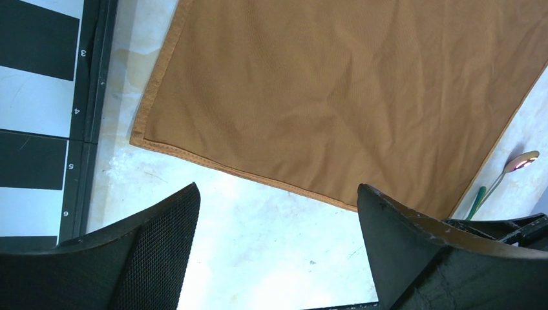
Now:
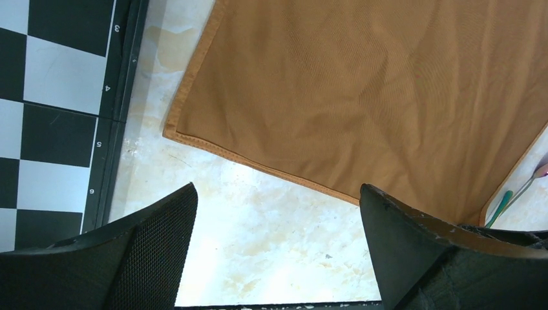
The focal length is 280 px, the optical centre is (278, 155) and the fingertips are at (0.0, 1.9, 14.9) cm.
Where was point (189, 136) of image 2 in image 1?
[158, 143]
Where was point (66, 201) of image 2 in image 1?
[39, 225]
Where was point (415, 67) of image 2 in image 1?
[380, 67]
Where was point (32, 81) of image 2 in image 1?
out of view
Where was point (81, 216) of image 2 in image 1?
[55, 239]
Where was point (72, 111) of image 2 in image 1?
[41, 135]
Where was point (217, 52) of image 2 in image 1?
[181, 58]
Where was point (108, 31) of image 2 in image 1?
[75, 56]
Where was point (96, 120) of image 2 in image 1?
[67, 143]
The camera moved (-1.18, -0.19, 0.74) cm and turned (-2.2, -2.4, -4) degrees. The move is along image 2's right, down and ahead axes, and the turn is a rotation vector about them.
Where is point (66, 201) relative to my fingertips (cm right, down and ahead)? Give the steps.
Match in image 1: (39, 225)
Lens distortion: small
With the camera's turn undone = (39, 225) rotated by (2.2, 2.4, 4) degrees = (57, 196)
Disparity in x = 57 - 66 = -9 px, too small to triangulate
Depth ~ 18.4 cm
Right of the camera ~ -14.2 cm
Down from the camera ~ 3.1 cm
From the fingertips = (right, down, depth) - fingertips = (-14.2, 3.1, 18.4) - (0.0, 1.9, 14.9) = (-14.2, 1.2, 3.5) cm
Between the fingers? no
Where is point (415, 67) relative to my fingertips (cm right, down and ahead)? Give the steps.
Match in image 1: (380, 67)
Lens distortion: small, but the shift is too small to rely on once the turn is undone
Depth ~ 27.2 cm
Right of the camera ~ 13.5 cm
Down from the camera ~ -8.6 cm
From the fingertips = (right, down, depth) - fingertips = (13.5, -8.6, 27.2) - (0.0, 1.9, 14.9) = (13.5, -10.5, 12.3) cm
Between the fingers? no
